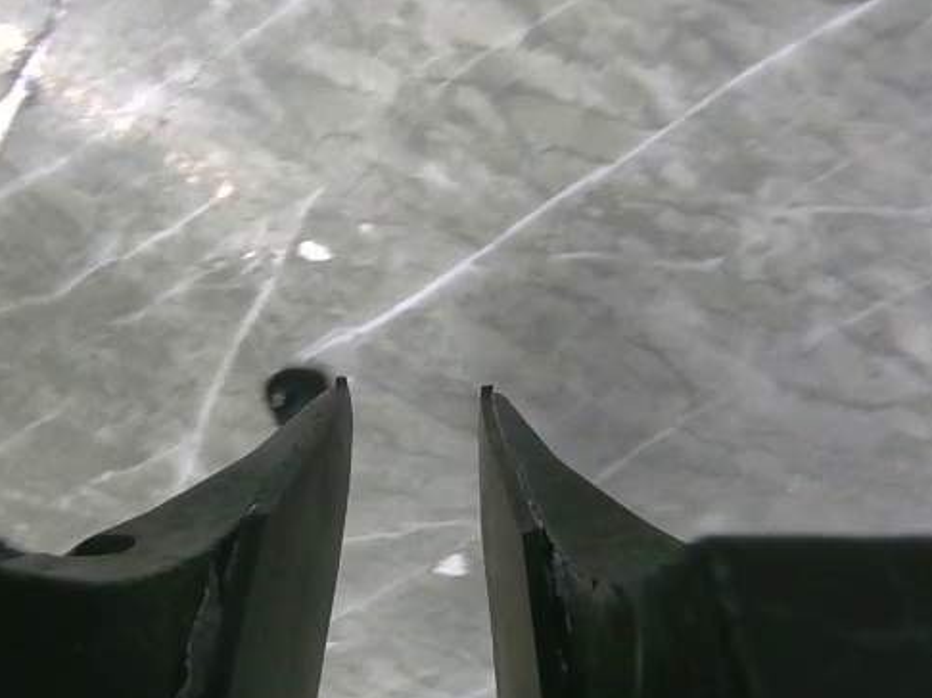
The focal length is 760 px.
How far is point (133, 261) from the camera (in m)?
0.205
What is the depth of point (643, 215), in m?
0.200
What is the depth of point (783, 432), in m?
0.219
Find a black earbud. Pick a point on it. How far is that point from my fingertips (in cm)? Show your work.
Where the fingertips would meet: pixel (410, 409), depth ≈ 14.9 cm
Black earbud: pixel (294, 388), depth ≈ 21.4 cm
Ahead = object depth − fingertip depth = 21.4 − 14.9 = 6.5 cm
Right of the fingertips ≈ -3.5 cm
Down from the fingertips ≈ 0.2 cm
Total distance = √(ahead² + right² + down²) = √(6.5² + (-3.5)² + 0.2²) = 7.4 cm
